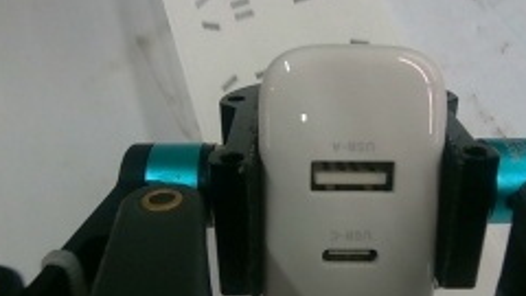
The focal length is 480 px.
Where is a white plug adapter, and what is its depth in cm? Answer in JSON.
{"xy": [351, 97], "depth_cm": 9.1}
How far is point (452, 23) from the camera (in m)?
0.227
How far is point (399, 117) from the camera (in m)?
0.091
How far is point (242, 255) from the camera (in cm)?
8.9
